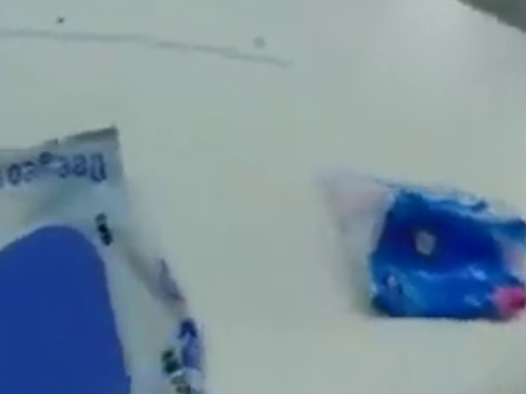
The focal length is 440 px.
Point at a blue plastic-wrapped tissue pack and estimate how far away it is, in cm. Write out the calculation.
Position in the image: (433, 249)
Edges: (423, 315), (428, 186)
Span in pixels = √((428 - 423)² + (315 - 186)²) = 129 px
Physical span ≈ 8.0 cm
Distance = focal length · physical span / span in pixels = 440 · 8.0 / 129 = 27.3 cm
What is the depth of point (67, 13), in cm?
35.4
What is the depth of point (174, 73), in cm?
33.3
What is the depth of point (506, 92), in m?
0.583
